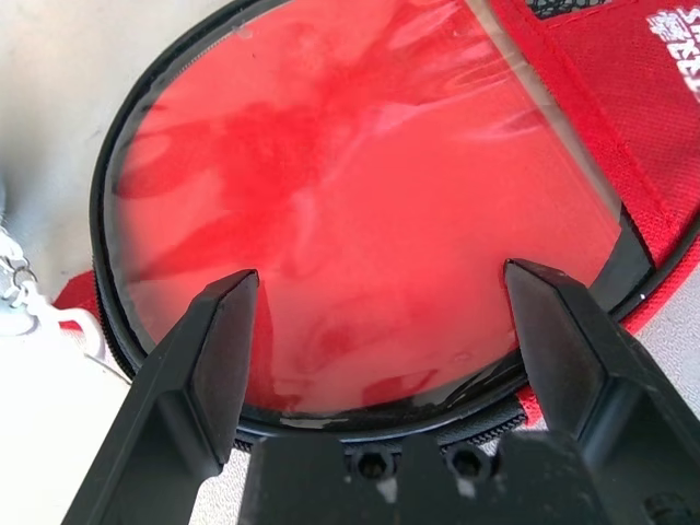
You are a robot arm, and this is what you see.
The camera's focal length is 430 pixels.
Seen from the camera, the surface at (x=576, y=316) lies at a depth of nine centimetres.
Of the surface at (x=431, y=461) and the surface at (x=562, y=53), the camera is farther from the surface at (x=562, y=53).
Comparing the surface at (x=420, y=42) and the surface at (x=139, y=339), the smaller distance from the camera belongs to the surface at (x=139, y=339).
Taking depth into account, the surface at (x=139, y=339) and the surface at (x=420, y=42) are fourteen centimetres apart.
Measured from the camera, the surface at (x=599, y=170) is thirteen centimetres away.
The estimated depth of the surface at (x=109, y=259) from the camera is fourteen centimetres.
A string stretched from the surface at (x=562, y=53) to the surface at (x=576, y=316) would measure ten centimetres.
